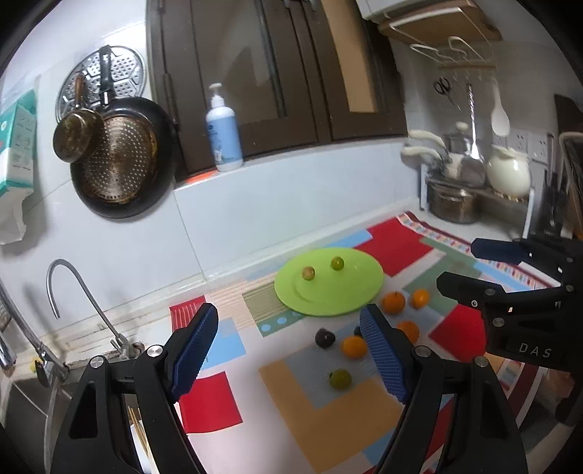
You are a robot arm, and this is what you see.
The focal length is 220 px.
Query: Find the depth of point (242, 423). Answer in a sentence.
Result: The distance from the camera to point (242, 423) is 0.215 m.
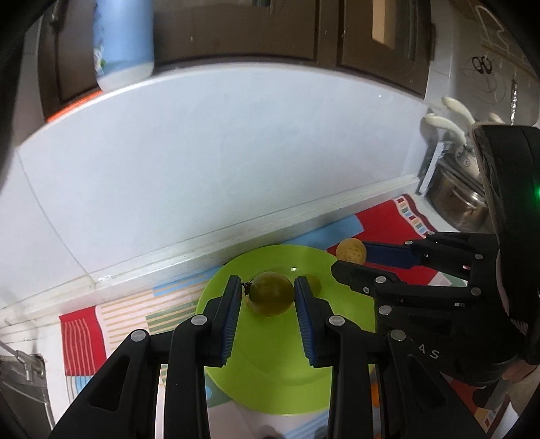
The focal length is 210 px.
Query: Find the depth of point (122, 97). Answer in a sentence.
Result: The distance from the camera to point (122, 97) is 0.110 m.
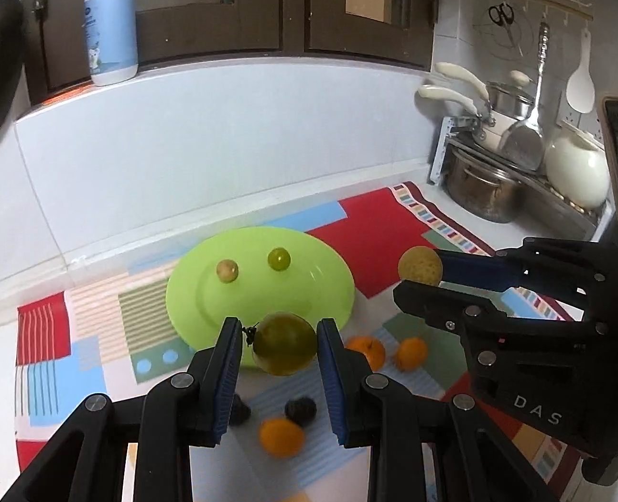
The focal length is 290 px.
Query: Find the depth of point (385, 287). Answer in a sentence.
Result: The distance from the camera to point (385, 287) is 0.368 m.
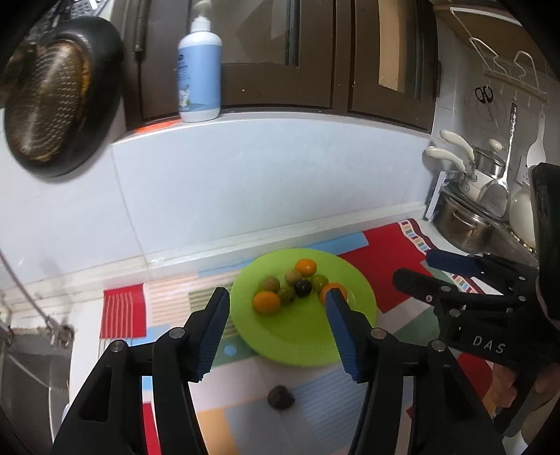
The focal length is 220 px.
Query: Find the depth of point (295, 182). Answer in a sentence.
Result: The distance from the camera to point (295, 182) is 0.339 m.
